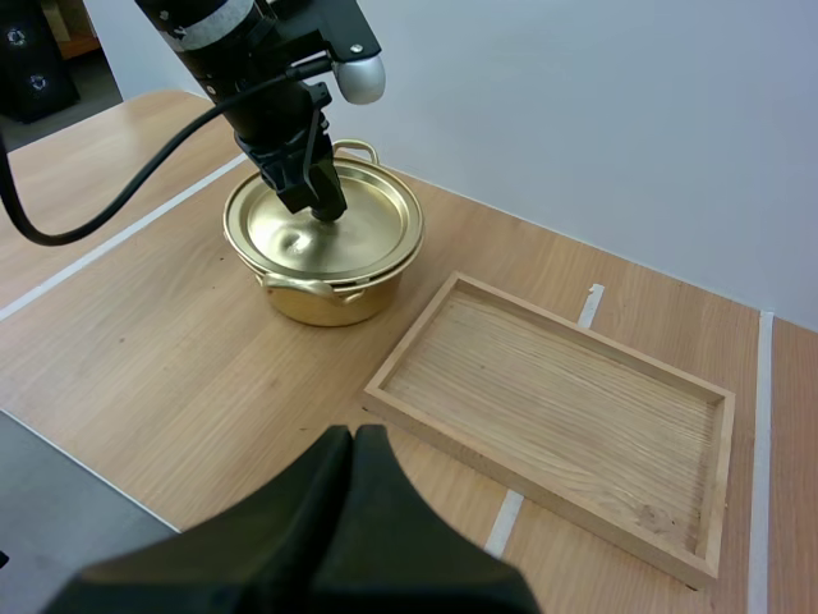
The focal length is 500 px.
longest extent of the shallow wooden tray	26 cm
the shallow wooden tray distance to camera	39 cm
